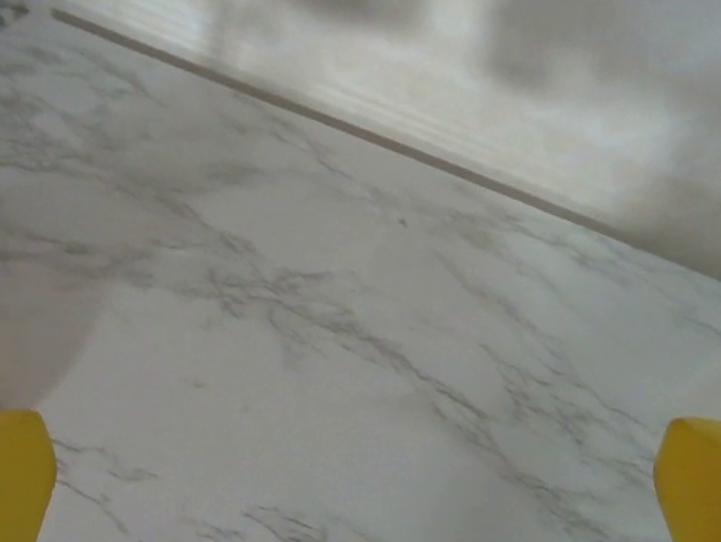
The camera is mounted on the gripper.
<question>Is pixel (209, 203) nearer to the camera than pixel (148, 297), or the other way round? Reply in plain English.</question>
<answer>I'd say pixel (148, 297).</answer>
<question>Is pixel (253, 231) nearer to the camera than pixel (689, 495), or the other way round? Reply in plain English.</question>
<answer>I'd say pixel (689, 495).</answer>
<question>Is pixel (605, 269) nearer to the camera than pixel (666, 426), or the other way round? Reply in plain English.</question>
<answer>I'd say pixel (666, 426).</answer>
<question>Camera-to-pixel (549, 307) range? Reply in plain English.</question>
<answer>About 17.1 inches.</answer>
